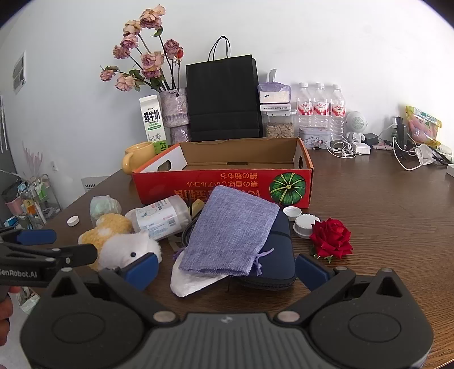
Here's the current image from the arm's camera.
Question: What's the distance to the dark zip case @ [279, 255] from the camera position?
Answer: 21.5 centimetres

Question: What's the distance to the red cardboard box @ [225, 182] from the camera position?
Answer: 34.2 centimetres

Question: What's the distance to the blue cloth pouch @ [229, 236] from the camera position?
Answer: 22.5 centimetres

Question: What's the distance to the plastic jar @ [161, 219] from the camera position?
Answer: 28.2 centimetres

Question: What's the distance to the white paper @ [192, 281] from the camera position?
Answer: 21.5 centimetres

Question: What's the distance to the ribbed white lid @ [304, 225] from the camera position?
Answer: 27.6 centimetres

